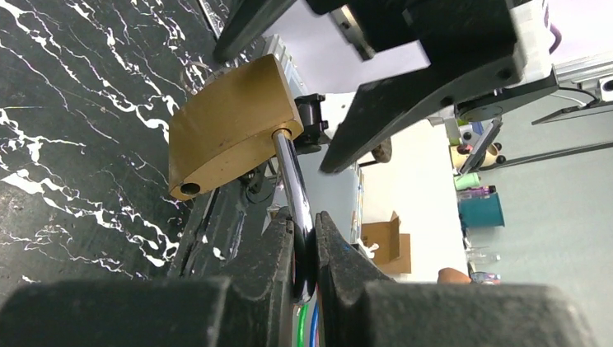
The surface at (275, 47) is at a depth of 78.7 cm.
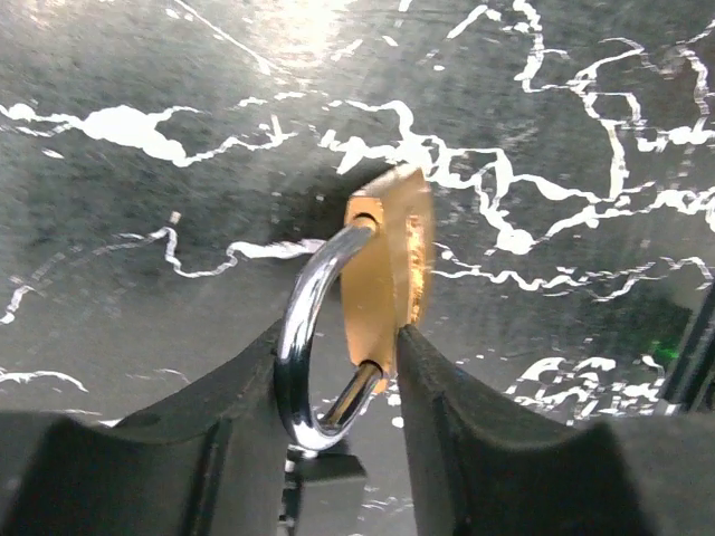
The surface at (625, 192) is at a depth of 24.4 cm.
